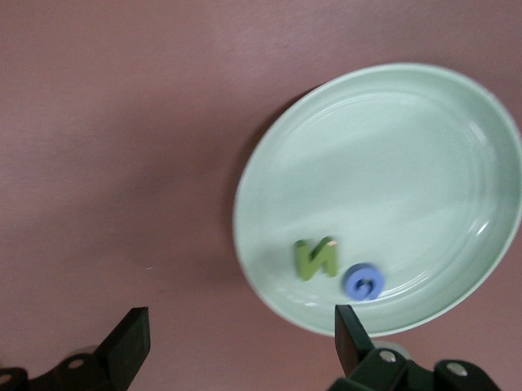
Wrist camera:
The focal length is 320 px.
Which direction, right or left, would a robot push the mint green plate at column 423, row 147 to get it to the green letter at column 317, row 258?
Left
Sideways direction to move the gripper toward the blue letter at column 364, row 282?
Right
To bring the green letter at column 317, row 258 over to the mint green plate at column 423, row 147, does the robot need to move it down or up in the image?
Up
